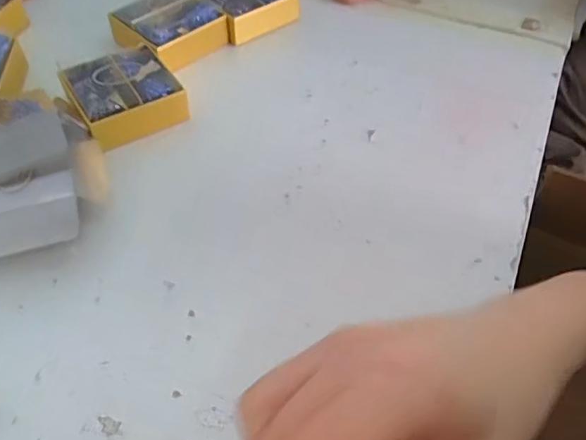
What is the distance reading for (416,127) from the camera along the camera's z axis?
493 mm

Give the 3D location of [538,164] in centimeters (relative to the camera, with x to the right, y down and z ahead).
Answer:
(21.4, -4.8, 46.3)

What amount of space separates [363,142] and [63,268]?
26.9 centimetres

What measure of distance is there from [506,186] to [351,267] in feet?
0.525

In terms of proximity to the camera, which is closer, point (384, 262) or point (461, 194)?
point (384, 262)

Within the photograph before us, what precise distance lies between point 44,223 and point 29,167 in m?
0.054

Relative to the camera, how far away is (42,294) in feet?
1.240

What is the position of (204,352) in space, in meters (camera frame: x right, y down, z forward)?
(-0.058, 0.087, 0.352)

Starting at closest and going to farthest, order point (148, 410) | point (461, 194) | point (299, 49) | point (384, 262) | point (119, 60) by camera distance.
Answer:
point (148, 410) < point (384, 262) < point (461, 194) < point (119, 60) < point (299, 49)

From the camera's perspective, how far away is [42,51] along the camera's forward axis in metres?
0.567

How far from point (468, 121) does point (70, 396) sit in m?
0.399

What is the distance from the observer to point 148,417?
325 mm

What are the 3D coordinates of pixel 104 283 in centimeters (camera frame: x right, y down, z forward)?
(-13.4, 4.5, 38.3)

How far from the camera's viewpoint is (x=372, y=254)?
403 millimetres

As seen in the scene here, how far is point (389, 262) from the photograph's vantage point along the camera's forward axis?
0.397 m

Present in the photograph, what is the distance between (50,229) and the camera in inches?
14.78

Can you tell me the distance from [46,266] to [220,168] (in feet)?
0.504

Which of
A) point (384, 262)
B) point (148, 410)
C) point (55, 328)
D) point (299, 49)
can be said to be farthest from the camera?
point (299, 49)

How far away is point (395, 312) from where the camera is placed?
37.5 centimetres

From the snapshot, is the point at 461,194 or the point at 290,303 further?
the point at 461,194

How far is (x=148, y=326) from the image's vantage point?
0.362 m

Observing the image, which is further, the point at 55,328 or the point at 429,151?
the point at 429,151

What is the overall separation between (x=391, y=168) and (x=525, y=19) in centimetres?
29.3
